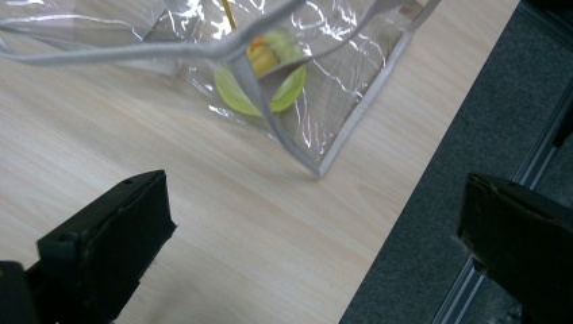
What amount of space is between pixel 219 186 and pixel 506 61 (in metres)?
1.229

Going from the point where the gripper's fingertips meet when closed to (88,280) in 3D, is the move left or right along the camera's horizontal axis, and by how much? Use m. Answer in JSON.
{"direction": "left", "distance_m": 0.048}

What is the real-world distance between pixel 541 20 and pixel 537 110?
334mm

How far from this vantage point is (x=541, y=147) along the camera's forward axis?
1.068 m

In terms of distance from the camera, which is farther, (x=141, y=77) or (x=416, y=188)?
(x=416, y=188)

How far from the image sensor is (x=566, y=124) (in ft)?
3.453

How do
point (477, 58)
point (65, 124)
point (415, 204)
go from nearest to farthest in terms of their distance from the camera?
point (65, 124), point (477, 58), point (415, 204)

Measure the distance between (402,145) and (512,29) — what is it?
1129 millimetres

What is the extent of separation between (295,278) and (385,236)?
11.1cm

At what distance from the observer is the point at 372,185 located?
329 millimetres

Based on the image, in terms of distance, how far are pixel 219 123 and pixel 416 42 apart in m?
0.246

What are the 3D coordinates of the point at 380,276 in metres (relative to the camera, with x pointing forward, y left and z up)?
(1.012, -0.330, -0.393)

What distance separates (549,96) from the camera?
1078 mm

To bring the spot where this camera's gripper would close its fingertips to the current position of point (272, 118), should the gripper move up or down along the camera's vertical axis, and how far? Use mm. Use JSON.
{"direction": "up", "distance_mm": 35}

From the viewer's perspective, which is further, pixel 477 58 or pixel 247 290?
pixel 477 58

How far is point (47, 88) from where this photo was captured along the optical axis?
0.301 metres

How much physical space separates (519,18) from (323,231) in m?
1.275

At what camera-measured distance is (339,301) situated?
0.320m

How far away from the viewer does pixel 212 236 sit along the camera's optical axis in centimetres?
31.1

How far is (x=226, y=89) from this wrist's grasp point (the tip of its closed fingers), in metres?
0.202

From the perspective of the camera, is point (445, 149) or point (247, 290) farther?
point (445, 149)

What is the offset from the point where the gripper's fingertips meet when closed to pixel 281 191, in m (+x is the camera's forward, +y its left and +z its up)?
(0.207, 0.013, -0.023)

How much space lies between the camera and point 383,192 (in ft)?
1.082

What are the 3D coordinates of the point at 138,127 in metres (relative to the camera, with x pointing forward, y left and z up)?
(0.308, 0.155, 0.037)

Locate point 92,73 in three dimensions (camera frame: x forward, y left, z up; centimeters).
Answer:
(30.5, 20.2, 9.4)

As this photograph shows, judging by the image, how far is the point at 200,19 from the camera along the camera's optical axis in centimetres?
31.7

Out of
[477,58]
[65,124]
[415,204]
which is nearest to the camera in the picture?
[65,124]
